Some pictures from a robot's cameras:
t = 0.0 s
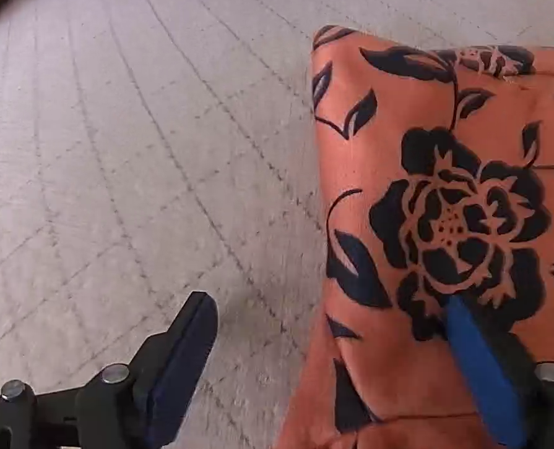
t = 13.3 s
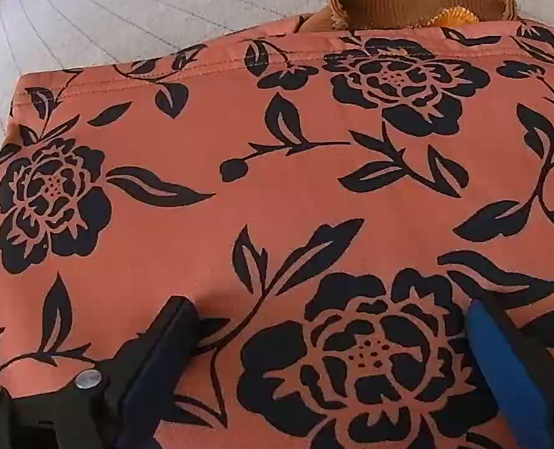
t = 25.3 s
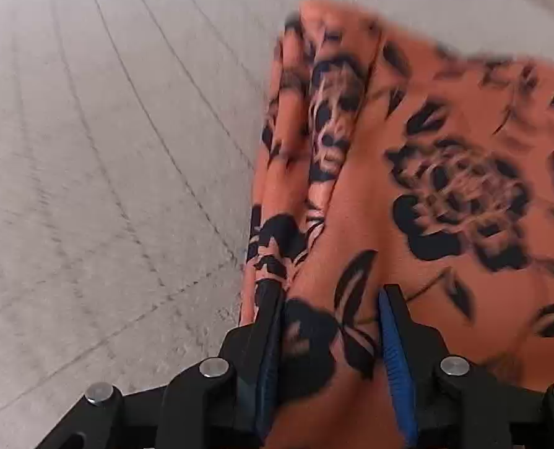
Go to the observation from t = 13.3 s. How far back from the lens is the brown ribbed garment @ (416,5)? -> I'd estimate 183 mm.
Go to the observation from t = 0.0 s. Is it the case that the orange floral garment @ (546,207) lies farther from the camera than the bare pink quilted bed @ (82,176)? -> no
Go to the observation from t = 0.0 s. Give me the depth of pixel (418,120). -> Maybe 128 mm.
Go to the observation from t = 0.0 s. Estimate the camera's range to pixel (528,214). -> 114 mm, roughly.
